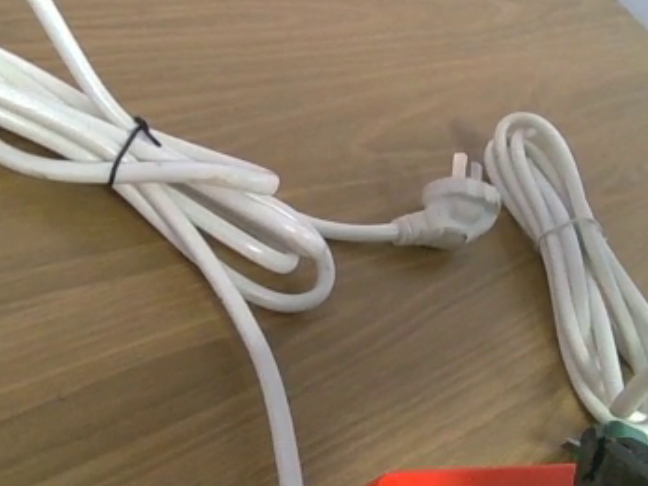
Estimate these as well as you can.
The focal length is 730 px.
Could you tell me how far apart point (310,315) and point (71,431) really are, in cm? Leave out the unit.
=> 10.4
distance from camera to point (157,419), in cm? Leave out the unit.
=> 22.3
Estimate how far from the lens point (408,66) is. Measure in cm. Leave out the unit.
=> 43.4
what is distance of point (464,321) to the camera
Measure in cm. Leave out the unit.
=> 32.4
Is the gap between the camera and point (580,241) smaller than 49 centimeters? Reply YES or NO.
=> YES
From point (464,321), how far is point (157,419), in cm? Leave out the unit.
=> 15.2
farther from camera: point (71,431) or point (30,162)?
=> point (30,162)
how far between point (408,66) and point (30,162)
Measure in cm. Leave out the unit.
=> 25.7
